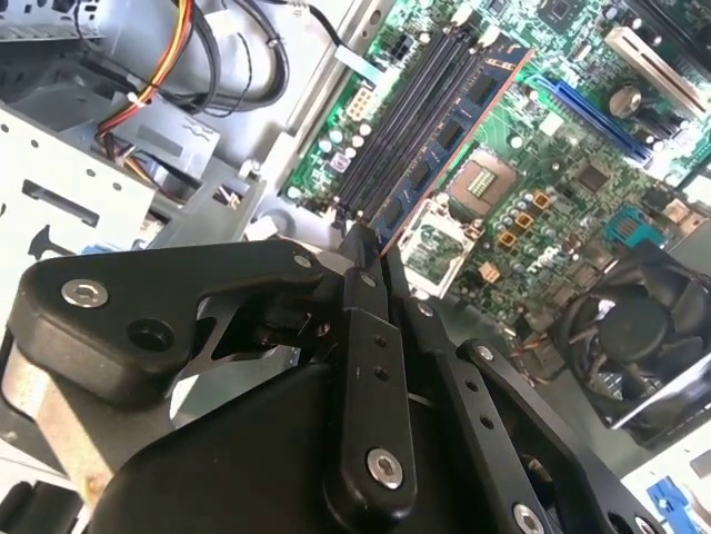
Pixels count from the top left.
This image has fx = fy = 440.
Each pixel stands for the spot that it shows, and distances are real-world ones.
- Distance (the point at (302, 354), the point at (479, 467)): 5.3 centimeters
- less depth (the point at (690, 117) vs the point at (443, 336)): The point at (443, 336)
- how much farther the point at (302, 354) is than the point at (208, 315): 2.2 centimeters
